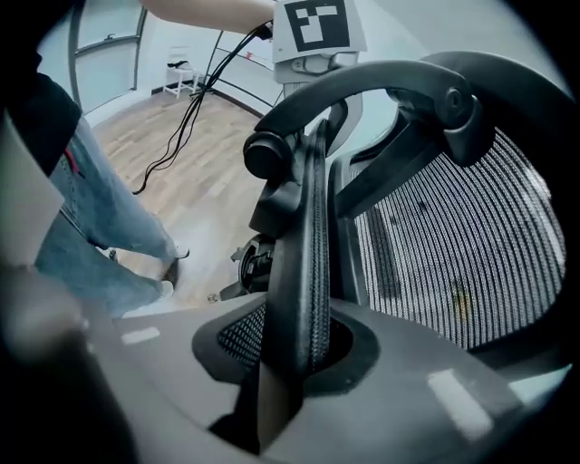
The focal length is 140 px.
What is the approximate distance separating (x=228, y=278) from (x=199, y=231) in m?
0.412

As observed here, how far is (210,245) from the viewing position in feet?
3.032

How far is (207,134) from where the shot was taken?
4.194 feet

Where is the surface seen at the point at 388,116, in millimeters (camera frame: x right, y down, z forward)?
(1389, -1591, 1365)

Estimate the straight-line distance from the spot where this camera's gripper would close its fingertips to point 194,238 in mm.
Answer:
1037

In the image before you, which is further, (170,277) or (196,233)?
(196,233)

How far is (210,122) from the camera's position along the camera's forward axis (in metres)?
1.372

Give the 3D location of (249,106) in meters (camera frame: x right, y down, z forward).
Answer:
(-0.667, -1.988, 1.746)

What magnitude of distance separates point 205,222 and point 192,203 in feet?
0.657

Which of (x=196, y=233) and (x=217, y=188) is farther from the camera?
(x=217, y=188)

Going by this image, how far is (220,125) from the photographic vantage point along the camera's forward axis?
1.440 m

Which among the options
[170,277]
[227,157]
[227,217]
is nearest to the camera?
[170,277]

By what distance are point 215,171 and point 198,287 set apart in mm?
1032

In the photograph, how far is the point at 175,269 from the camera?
73.5cm

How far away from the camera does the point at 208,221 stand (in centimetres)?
98.1

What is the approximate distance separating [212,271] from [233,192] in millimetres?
715

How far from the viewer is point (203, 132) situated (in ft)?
4.142

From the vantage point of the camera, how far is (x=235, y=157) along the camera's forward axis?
1361 mm

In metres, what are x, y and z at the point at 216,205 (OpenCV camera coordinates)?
(-0.626, -0.193, 1.061)

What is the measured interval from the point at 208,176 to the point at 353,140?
2.154 metres

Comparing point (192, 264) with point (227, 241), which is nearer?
point (192, 264)

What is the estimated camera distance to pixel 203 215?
97.4cm

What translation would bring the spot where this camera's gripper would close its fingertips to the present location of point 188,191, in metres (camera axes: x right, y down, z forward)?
(-0.842, -0.359, 0.864)

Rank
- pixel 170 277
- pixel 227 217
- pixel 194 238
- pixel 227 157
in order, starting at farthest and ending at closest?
pixel 227 157, pixel 227 217, pixel 194 238, pixel 170 277

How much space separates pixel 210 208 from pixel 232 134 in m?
1.143

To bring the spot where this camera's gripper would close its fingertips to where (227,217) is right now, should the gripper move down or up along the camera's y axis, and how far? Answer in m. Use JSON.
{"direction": "up", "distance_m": 0.146}
